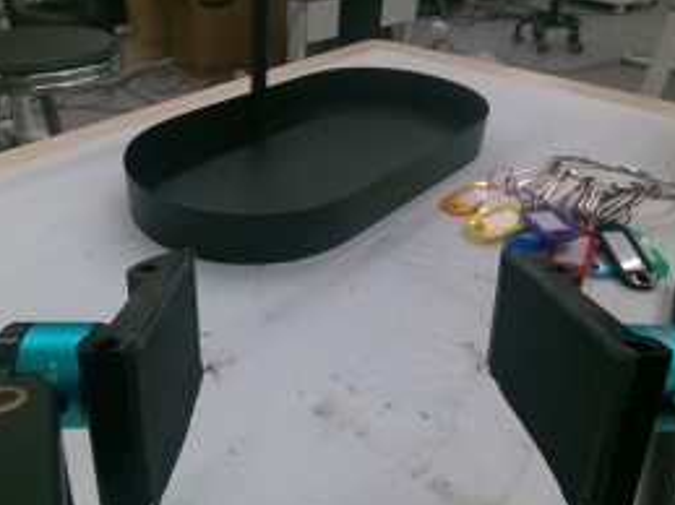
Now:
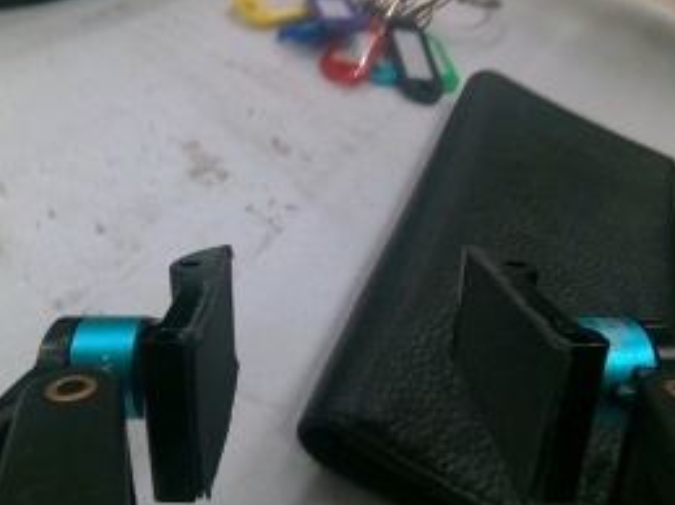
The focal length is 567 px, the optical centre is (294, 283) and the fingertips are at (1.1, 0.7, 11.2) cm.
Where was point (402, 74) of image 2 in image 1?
[618, 267]
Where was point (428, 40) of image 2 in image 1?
[633, 235]
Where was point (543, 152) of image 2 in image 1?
out of view
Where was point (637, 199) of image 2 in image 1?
out of view
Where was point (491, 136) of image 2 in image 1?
out of view
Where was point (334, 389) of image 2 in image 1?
out of view
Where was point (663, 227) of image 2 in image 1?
out of view
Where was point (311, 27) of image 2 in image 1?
[532, 238]
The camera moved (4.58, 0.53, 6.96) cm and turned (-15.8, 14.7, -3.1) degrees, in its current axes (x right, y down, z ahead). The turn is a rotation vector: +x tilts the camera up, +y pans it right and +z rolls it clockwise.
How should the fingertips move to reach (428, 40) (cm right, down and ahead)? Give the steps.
Match in image 1: (633, 235)
Lens distortion: small
Without the rotation = (633, 235) rotated by (15.8, -14.7, 3.1) degrees = (477, 98)
Disparity in y = 98 - 40 = 58 px
Pixels from centre = 98 - 283 = -185 px
Depth = (focal length · move down - pixels from centre · move ahead) / disparity = (567 · 0.53 - (-185) · 6.96) / 58 = (300.51 - (-1287.6)) / 58 = 1588.11 / 58 = 27.4 cm
Right of the camera ≈ 6.5 cm
Down from the camera ≈ -11.9 cm
Offset = (right, down, depth) - fingertips = (6.5, -11.9, 27.4) - (1.1, 0.7, 11.2) = (5.4, -12.6, 16.2) cm
Would the fingertips close on that exact spot? no
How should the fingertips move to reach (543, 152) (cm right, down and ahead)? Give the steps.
Match in image 1: out of view, so can't triangulate
Depth by eye ≈ 21.9 cm
Right of the camera = (x - centre x) · depth / focal length = (543 - 294) · 21.9 / 567 = 9.6 cm
Down from the camera = (y - centre y) · depth / focal length = (152 - 283) · 21.9 / 567 = -5.1 cm
Offset = (right, down, depth) - fingertips = (9.6, -5.1, 21.9) - (1.1, 0.7, 11.2) = (8.5, -5.8, 10.7) cm
Would the fingertips close on that exact spot? no
